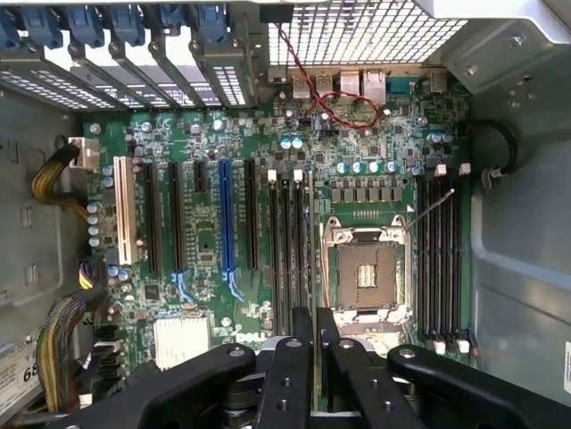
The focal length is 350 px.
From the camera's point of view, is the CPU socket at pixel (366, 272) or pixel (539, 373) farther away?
When pixel (539, 373) and the CPU socket at pixel (366, 272) are compared by camera distance, the farther is the CPU socket at pixel (366, 272).
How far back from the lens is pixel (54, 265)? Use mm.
The z-distance from the camera to pixel (54, 265) is 258 millimeters.
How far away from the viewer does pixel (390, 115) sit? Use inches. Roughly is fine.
The camera is separated from pixel (390, 115) by 11 inches.
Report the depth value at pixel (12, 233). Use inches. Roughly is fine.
The estimated depth of pixel (12, 233) from the camera is 9 inches.
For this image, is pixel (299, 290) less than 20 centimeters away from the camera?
no
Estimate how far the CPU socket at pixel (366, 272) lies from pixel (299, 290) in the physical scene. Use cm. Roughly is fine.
The CPU socket at pixel (366, 272) lies at a distance from pixel (299, 290) of about 6 centimeters.
